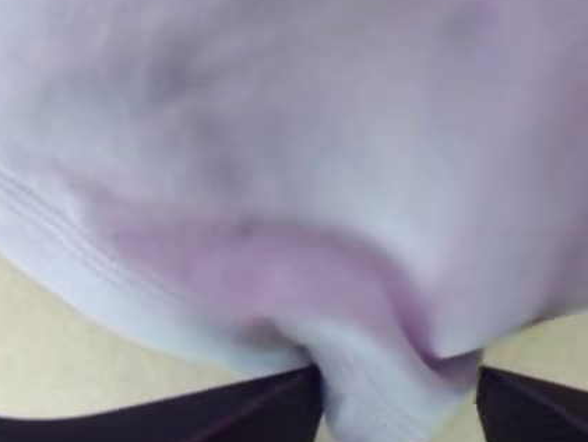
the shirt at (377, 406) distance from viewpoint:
10.6 centimeters
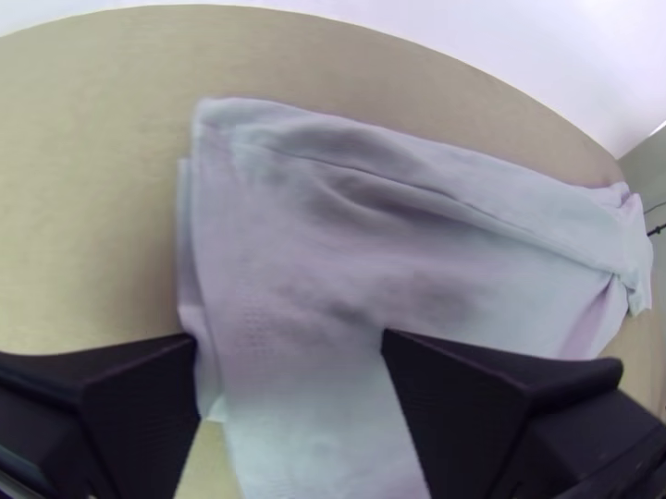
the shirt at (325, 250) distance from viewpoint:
12.9 centimeters
